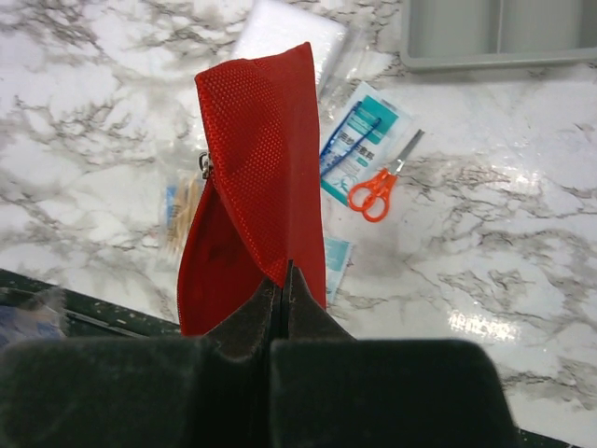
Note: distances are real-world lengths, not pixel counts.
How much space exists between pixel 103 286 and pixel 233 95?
1.324 feet

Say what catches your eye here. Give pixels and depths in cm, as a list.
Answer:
- red pouch (265,160): 10.9 cm
- blue-and-white packet (358,139): 33.0 cm

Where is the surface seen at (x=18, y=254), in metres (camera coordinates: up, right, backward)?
(-0.036, -0.360, -0.461)

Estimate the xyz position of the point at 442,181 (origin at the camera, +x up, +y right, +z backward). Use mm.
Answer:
(39, 124, -320)

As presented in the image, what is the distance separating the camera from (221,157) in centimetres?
9.8

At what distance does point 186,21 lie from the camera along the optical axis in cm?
38.1

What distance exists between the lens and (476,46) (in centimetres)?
30.7

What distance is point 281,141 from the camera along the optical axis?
0.11 m

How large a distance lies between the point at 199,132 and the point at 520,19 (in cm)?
30.7

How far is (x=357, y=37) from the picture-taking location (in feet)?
1.09

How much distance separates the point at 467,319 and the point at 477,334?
0.01m

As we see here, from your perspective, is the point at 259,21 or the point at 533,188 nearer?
the point at 533,188

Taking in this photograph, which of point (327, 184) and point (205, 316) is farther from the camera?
point (327, 184)

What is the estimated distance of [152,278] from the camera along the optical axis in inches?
16.02

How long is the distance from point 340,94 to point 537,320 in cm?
26.0

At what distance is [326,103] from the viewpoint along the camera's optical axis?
0.34 m

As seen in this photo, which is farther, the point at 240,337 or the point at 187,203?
the point at 187,203

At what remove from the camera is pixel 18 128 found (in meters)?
0.45
